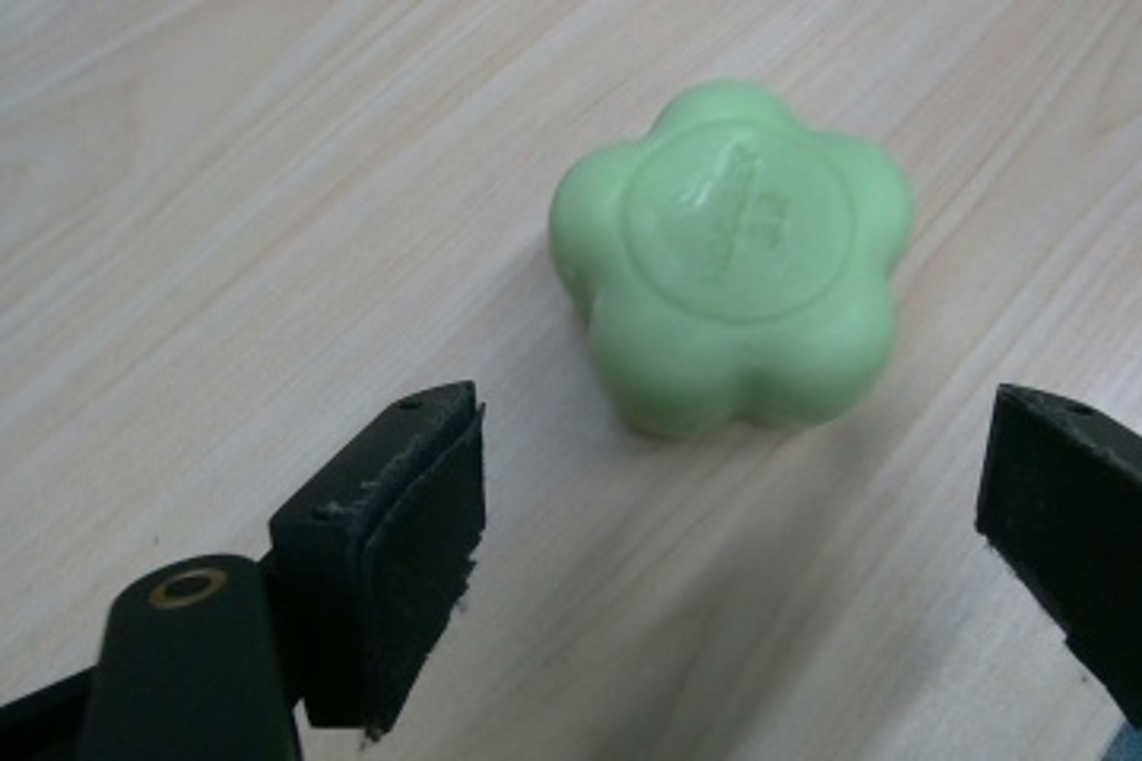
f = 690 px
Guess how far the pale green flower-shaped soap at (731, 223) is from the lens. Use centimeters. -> 11.3 cm
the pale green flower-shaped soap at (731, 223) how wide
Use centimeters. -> 6.1 cm
